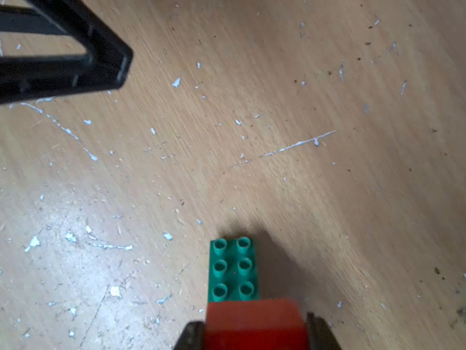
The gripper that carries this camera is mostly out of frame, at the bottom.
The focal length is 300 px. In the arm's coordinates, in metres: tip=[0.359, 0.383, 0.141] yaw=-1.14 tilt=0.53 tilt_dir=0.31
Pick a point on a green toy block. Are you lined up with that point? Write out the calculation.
Green toy block: at (233, 278)
Going straight down, the gripper lands at: (245, 338)
Gap right in the picture ≈ 0.000 m
Gap up in the picture ≈ -0.010 m (measured parallel to the ground, though from here the point appears above the landing spot)
Picture right, in the arm's axes = (cos(yaw), sin(yaw)) = (cos(-1.14), sin(-1.14)) = (0.418, -0.909)
Picture up, in the arm's axes = (-sin(yaw), cos(yaw)) = (0.909, 0.418)
Move = gap right × picture right + gap up × picture up = 0.000 × (0.418, -0.909) + (-0.010) × (0.909, 0.418) = (-0.009, -0.004) m
Target = tip + move = (0.359, 0.383) + (-0.009, -0.004) = (0.350, 0.379) m
Length of the move = √((-0.009)² + (-0.004)²) = 0.010 m
Lined up (within 0.02 m)? 0.010 < 0.02, so yes
